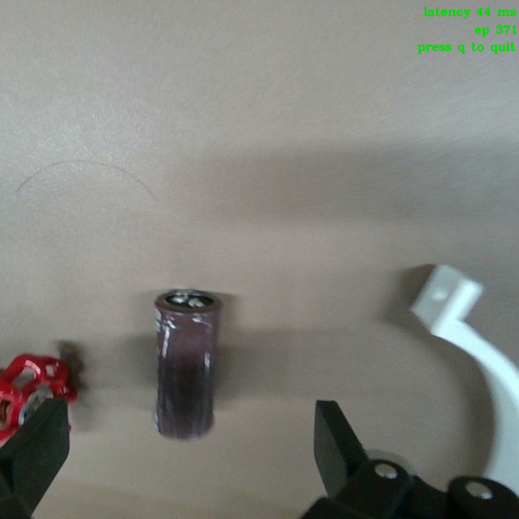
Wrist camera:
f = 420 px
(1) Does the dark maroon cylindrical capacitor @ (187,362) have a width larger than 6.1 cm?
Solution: No.
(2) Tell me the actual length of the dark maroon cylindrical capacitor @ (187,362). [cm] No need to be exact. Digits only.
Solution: 7
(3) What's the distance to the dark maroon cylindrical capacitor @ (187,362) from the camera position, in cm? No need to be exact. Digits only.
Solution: 18
